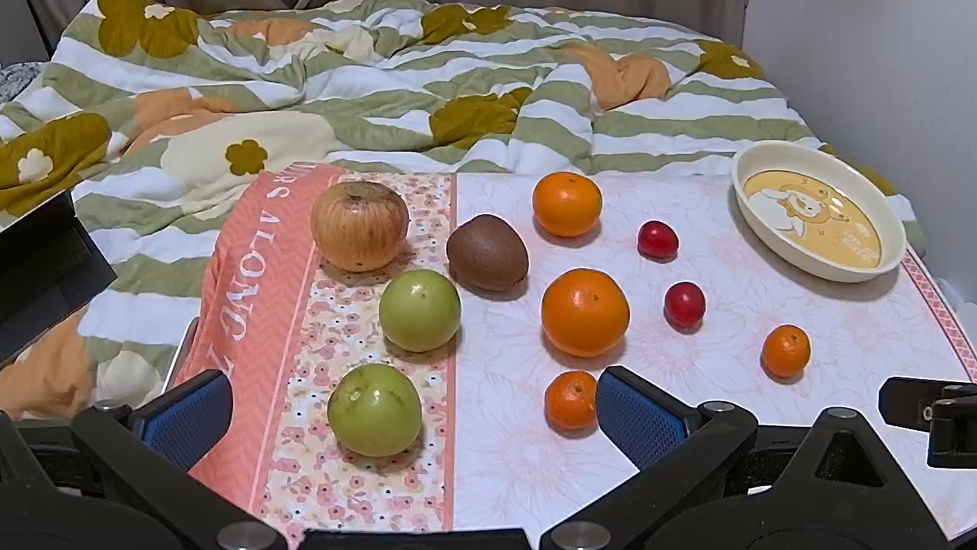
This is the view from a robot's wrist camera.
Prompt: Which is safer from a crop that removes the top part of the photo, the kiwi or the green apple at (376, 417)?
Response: the green apple

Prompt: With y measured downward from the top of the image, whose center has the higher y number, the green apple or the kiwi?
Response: the green apple

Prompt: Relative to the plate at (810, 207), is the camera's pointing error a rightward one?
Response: no

